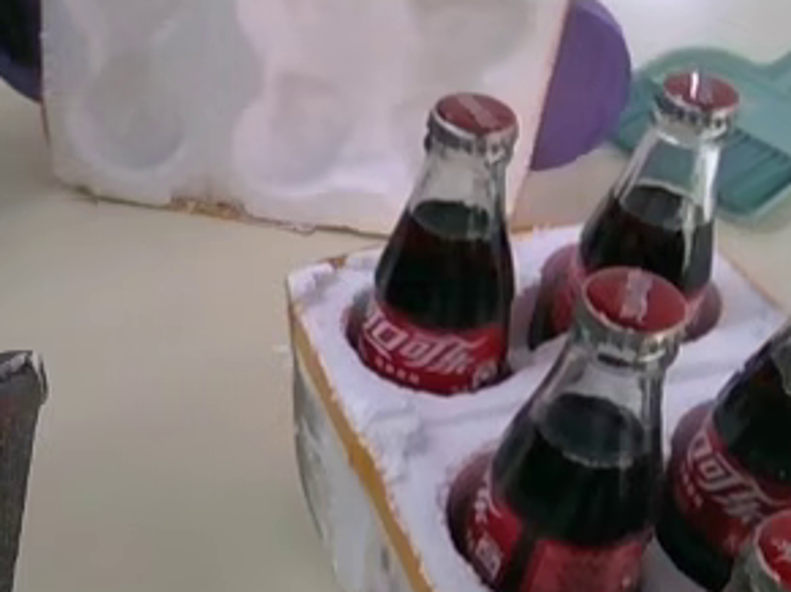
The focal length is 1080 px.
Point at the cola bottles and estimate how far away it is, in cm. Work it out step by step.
Location: (591, 452)
Endpoints: (496, 449), (662, 475)
Apparent size = √((662 - 496)² + (475 - 449)²) = 168 px
Actual size ≈ 4.5 cm
Depth = focal length · actual size / apparent size = 1080 · 4.5 / 168 = 28.9 cm
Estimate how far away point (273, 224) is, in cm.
59.7
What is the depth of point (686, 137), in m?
0.352
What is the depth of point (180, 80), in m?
0.528
